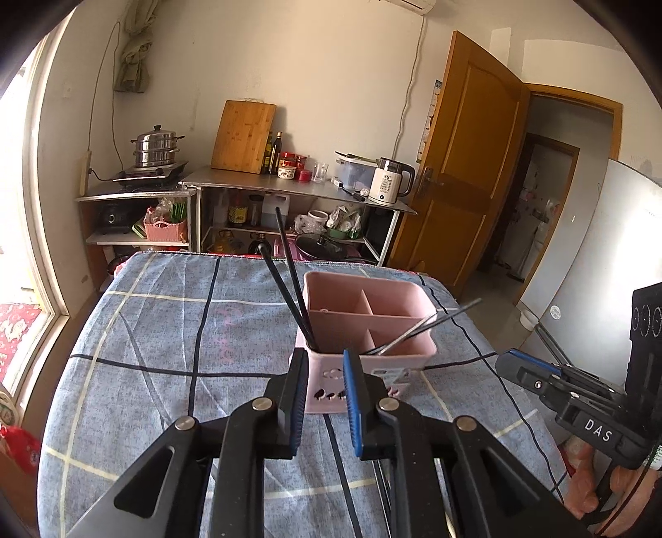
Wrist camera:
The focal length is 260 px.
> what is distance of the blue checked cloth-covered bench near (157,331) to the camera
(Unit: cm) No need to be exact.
32 cm
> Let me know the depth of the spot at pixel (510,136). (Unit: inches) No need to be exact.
46 in
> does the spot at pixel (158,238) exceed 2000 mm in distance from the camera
no
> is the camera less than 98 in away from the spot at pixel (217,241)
yes
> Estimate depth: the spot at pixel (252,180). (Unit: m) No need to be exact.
1.19 m
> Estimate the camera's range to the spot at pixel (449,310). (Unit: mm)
550 mm
